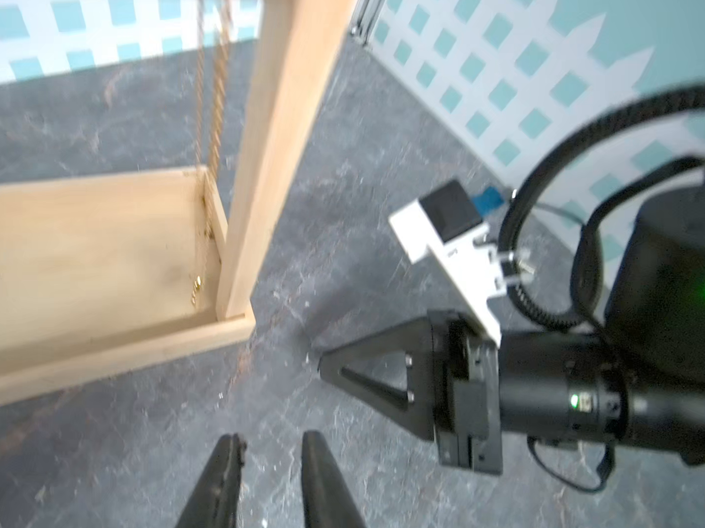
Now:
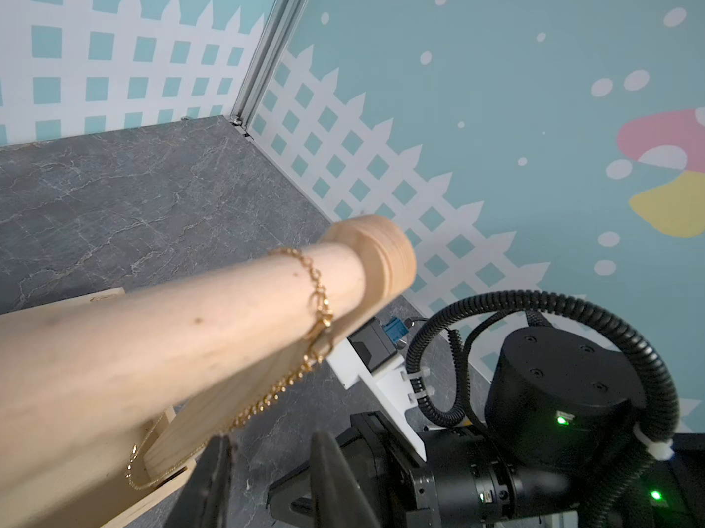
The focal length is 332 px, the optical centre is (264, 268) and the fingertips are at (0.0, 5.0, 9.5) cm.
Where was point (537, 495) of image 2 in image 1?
[672, 423]
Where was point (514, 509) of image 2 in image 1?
[626, 428]
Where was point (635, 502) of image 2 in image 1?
out of view
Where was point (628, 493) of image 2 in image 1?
out of view
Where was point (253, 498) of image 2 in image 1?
[310, 369]
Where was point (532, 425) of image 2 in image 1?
[674, 306]
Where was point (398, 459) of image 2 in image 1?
[461, 344]
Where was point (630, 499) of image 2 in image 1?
out of view
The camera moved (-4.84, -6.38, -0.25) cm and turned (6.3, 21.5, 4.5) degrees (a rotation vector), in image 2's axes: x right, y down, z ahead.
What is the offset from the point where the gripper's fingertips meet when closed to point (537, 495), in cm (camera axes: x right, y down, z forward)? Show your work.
Same point in image 1: (672, 423)
Lens distortion: small
With the camera's turn undone = (672, 423) rotated by (-6.3, -21.5, -4.5) degrees = (469, 396)
Parallax in y = 396 - 495 = -99 px
Pixels from centre = 396 - 268 = 128 px
Depth = (focal length × move down - pixels from centre × move ahead) / parallax = (332 × (-6.38) - 128 × (-0.25)) / (-99) = (-2118.16 - (-32)) / (-99) = -2086.16 / (-99) = 21.1 cm
Right of the camera ≈ 17.4 cm
Down from the camera ≈ 13.5 cm
Offset = (right, down, depth) - fingertips = (17.4, 13.5, 21.1) - (0.0, 5.0, 9.5) = (17.4, 8.5, 11.6) cm
Between the fingers? no
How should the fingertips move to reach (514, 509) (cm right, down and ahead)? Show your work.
Same point in image 1: (626, 428)
Lens distortion: small
With the camera's turn undone = (626, 428) rotated by (-6.3, -21.5, -4.5) degrees = (444, 407)
Parallax in y = 407 - 509 = -102 px
Pixels from centre = 407 - 268 = 139 px
Depth = (focal length × move down - pixels from centre × move ahead) / parallax = (332 × (-6.38) - 139 × (-0.25)) / (-102) = (-2118.16 - (-34.75)) / (-102) = -2083.41 / (-102) = 20.4 cm
Right of the camera ≈ 15.3 cm
Down from the camera ≈ 13.9 cm
Offset = (right, down, depth) - fingertips = (15.3, 13.9, 20.4) - (0.0, 5.0, 9.5) = (15.3, 8.9, 10.9) cm
Between the fingers? no
